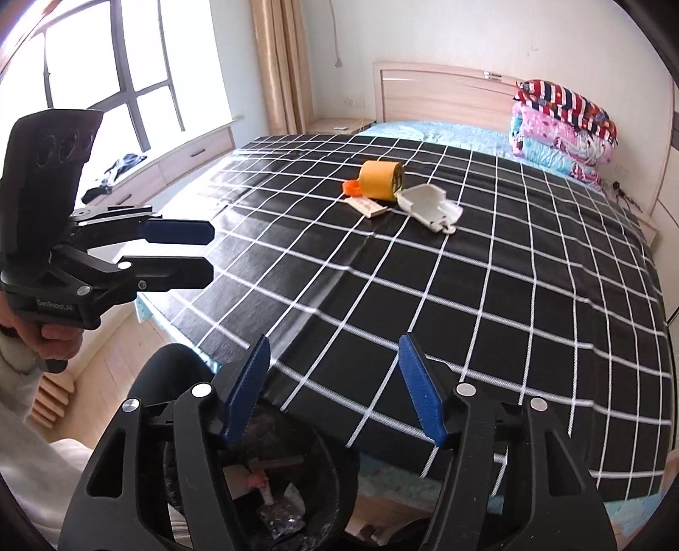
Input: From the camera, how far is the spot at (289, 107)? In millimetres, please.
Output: 1565 millimetres
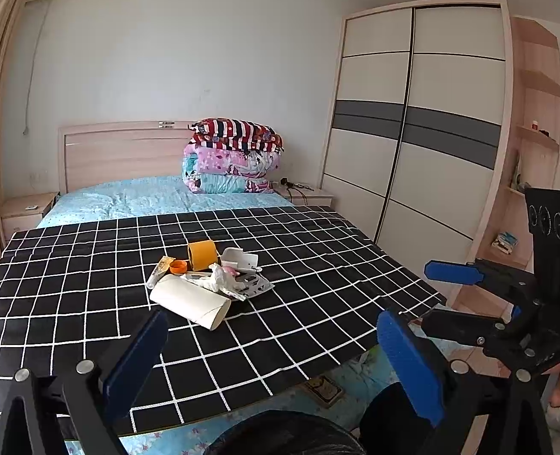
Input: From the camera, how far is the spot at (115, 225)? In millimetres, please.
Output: 495 millimetres
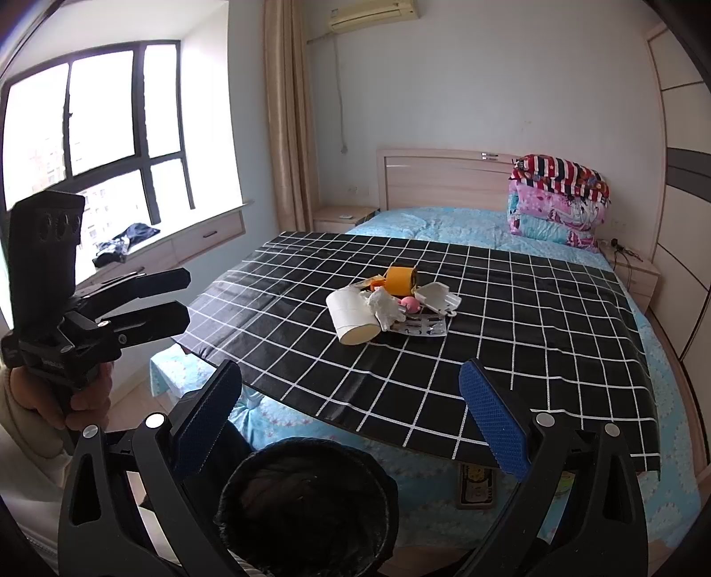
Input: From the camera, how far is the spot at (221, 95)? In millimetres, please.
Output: 1366 millimetres
